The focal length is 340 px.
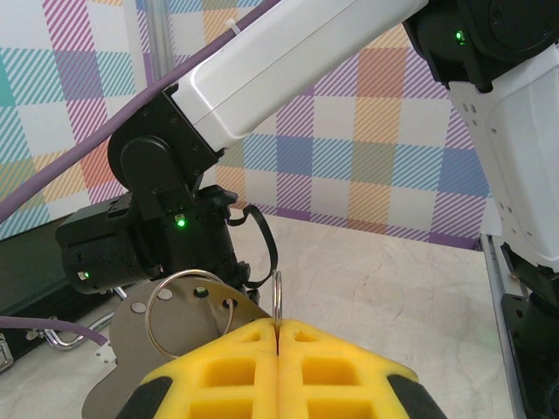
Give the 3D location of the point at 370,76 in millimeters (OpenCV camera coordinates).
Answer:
(186, -260, 660)

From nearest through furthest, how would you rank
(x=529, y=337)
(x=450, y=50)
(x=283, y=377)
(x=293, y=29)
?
(x=283, y=377)
(x=293, y=29)
(x=450, y=50)
(x=529, y=337)

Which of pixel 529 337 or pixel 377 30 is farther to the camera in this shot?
pixel 529 337

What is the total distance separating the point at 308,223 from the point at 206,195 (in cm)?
47.8

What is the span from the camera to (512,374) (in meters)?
0.362

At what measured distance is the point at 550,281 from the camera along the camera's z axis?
1.019 feet

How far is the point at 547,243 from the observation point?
0.951 ft

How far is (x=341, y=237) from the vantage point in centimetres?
66.3

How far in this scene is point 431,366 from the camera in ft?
1.228

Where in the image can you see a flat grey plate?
(122,349)

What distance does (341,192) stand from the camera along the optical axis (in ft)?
2.521

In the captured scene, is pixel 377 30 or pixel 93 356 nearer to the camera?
pixel 377 30

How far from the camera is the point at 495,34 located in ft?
0.667

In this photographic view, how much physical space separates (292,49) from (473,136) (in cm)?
18.2

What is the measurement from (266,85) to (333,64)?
0.045 metres

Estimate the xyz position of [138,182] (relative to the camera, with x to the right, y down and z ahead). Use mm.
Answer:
(-90, -19, 227)

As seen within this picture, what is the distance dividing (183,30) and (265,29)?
2.270 ft

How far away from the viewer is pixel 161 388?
0.201 ft
